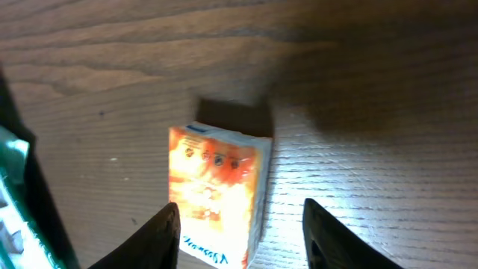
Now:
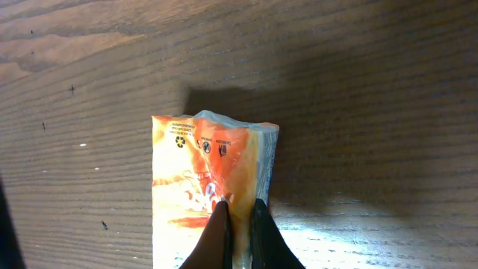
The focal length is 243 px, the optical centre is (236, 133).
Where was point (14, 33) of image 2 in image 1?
[47, 60]
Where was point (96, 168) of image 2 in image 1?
[126, 178]
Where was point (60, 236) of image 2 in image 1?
[99, 226]
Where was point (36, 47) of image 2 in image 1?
[68, 74]
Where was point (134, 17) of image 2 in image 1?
[153, 61]
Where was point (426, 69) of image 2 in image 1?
[384, 133]
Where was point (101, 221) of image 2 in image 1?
[131, 218]
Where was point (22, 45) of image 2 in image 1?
[55, 71]
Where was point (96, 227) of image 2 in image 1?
[127, 222]
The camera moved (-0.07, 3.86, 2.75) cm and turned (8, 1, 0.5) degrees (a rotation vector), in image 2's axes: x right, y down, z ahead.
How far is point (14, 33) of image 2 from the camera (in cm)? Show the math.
Same point in image 1: (47, 60)
Lens distortion: small
Corrected for the turn = (47, 60) rotated by (-8, -1, -0.5) degrees = (46, 97)
Shift in y = 97 - 33 = 64 px
Pixels from centre = 97 - 133 = -36 px
Depth = (focal length * move down - pixels from centre * move ahead) / shift = (243 * 3.86 - (-36) * 2.75) / 64 = (937.98 - (-99)) / 64 = 1036.98 / 64 = 16.2 cm
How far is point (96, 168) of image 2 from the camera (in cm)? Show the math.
Same point in image 1: (126, 178)
Lens distortion: small
Corrected for the turn = (126, 178) rotated by (-8, -1, -0.5) degrees = (117, 216)
Shift in y = 216 - 168 = 48 px
Pixels from centre = 216 - 133 = 83 px
Depth = (focal length * move down - pixels from centre * move ahead) / shift = (243 * 3.86 - 83 * 2.75) / 48 = (937.98 - 228.25) / 48 = 709.73 / 48 = 14.8 cm
